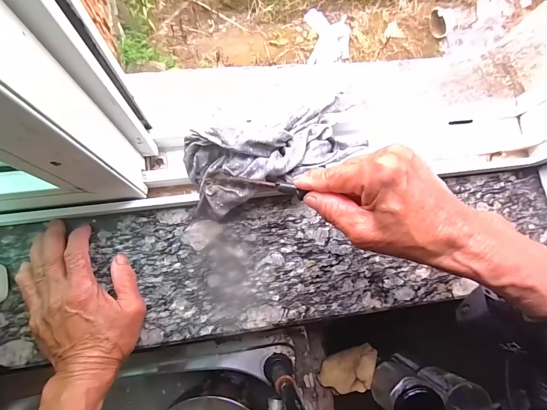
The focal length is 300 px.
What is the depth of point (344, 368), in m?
0.433
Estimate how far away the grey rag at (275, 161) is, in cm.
30.4
